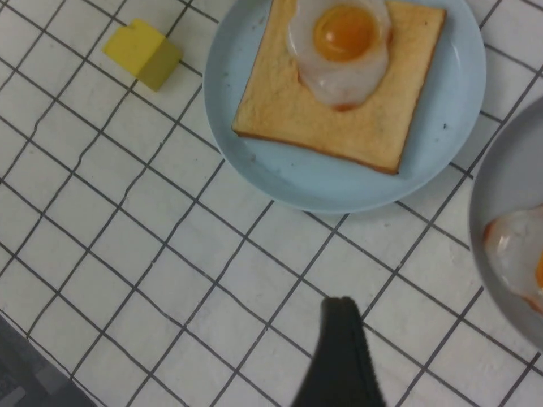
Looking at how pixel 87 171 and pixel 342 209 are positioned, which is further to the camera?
pixel 87 171

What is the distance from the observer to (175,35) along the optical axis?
0.404 meters

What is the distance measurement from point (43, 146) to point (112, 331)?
161 mm

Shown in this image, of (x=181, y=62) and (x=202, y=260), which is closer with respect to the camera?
(x=202, y=260)

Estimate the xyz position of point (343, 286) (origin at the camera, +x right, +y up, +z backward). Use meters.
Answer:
(0.049, -0.057, -0.349)

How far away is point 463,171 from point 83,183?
282 millimetres

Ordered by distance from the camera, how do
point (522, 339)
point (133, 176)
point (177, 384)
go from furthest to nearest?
point (133, 176) → point (177, 384) → point (522, 339)

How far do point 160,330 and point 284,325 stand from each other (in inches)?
3.63

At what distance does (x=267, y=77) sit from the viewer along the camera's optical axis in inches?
14.30

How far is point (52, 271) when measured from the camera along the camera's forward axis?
0.398 metres

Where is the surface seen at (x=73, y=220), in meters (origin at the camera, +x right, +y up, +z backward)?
(-0.156, -0.014, -0.400)

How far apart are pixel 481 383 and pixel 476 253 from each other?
0.268 ft

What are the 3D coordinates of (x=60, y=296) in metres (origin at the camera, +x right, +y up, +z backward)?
(-0.163, -0.072, -0.393)

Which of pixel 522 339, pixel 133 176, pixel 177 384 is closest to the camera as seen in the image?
pixel 522 339

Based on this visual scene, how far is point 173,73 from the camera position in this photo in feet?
1.311

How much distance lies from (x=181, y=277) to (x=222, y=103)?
13.2cm

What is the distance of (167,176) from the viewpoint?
38.8cm

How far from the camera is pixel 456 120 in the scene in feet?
1.130

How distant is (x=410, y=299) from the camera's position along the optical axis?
339mm

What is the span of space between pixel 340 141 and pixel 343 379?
0.892 ft

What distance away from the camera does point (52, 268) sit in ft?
1.306

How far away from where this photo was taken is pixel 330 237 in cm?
35.6

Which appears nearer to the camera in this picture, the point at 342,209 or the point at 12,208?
the point at 342,209
